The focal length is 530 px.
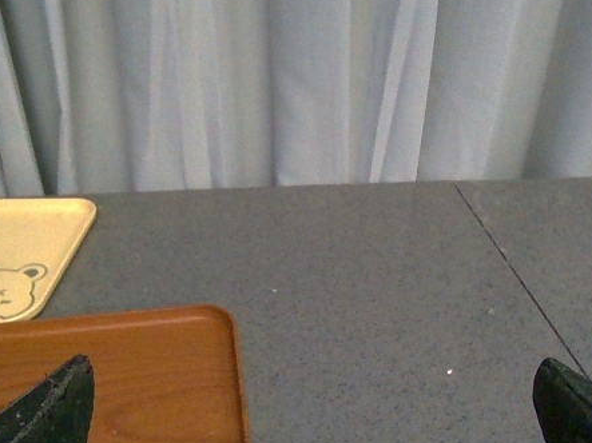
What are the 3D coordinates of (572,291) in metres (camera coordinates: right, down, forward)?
(0.263, 0.067, 0.514)

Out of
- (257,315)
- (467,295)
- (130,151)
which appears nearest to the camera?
(257,315)

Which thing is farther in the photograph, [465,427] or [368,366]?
[368,366]

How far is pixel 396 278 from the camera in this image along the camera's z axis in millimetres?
528

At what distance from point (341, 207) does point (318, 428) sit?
332 millimetres

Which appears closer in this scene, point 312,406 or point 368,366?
point 312,406

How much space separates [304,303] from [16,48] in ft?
1.434

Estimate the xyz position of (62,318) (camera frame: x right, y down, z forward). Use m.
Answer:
(-0.205, 0.085, 0.451)

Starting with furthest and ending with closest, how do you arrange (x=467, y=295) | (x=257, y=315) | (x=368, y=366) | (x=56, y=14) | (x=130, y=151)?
(x=130, y=151) > (x=56, y=14) > (x=467, y=295) > (x=257, y=315) > (x=368, y=366)

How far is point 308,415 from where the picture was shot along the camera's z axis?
0.380 m

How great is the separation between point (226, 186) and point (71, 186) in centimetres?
20.1

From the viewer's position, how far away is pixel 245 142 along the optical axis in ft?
2.225

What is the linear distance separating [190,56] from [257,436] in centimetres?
41.9

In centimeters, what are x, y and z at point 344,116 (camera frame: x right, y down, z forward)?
(5.6, -12.2, 63.6)

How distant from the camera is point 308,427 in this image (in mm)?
370

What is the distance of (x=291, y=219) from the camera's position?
2.063 feet

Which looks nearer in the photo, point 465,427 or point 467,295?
point 465,427

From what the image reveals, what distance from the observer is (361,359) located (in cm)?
42.9

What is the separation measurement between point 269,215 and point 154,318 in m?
0.220

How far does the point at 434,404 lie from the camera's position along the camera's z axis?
391 mm

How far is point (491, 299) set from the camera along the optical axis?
1.643 feet

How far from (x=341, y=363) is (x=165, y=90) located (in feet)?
1.234

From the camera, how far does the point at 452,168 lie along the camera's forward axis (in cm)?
70.2
